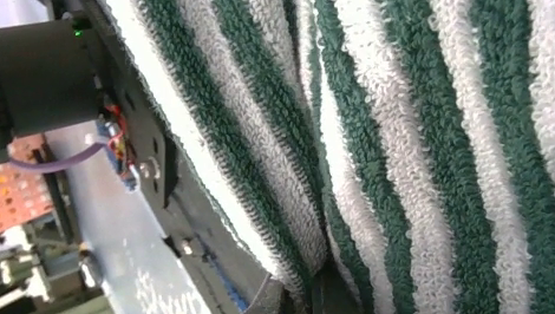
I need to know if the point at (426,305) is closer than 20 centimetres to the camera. Yep
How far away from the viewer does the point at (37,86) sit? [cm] Roughly 30.4 centimetres
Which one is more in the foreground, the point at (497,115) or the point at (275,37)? The point at (497,115)
